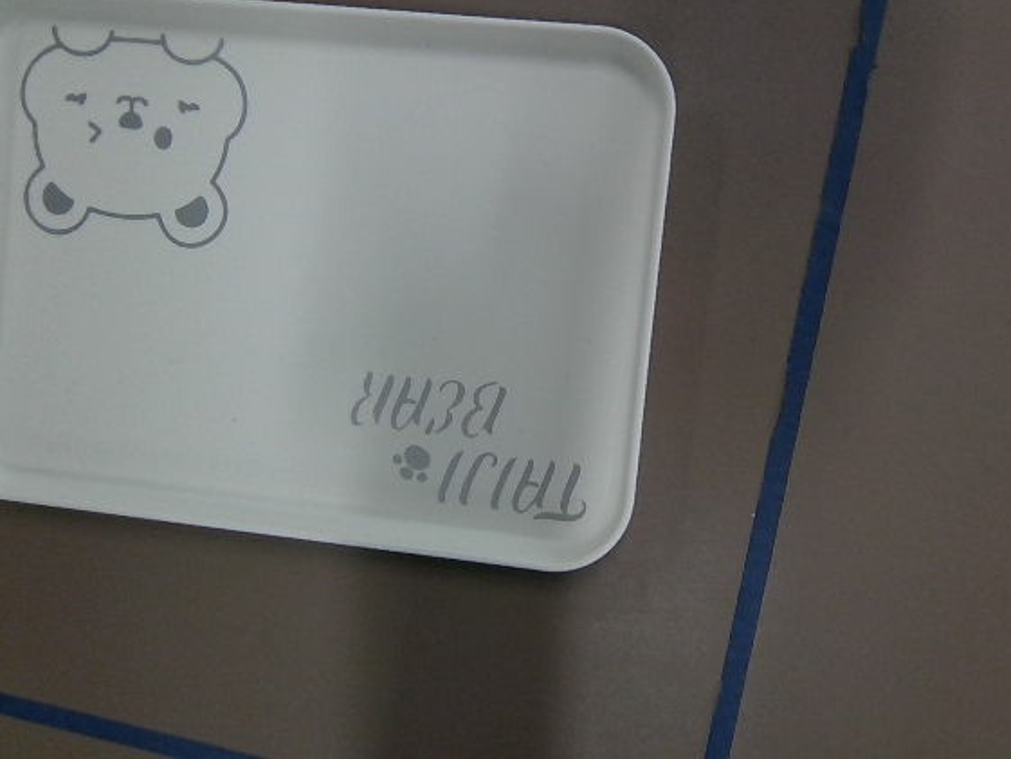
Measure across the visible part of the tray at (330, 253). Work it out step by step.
Physical span ≈ 22.4 cm
Edge pixels: (301, 536), (340, 7)
Apparent span = sqrt((340 - 301)^2 + (536 - 7)^2) = 530 px
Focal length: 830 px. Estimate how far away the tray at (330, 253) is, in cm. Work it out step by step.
Distance from the camera = focal length * physical span / apparent span = 830 * 22.4 / 530 = 35.1 cm
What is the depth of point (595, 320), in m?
0.348
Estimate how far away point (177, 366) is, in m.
0.364
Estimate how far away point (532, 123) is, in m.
0.347
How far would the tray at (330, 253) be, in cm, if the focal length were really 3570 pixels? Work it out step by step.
Distance from the camera = focal length * physical span / apparent span = 3570 * 22.4 / 530 = 150.9 cm
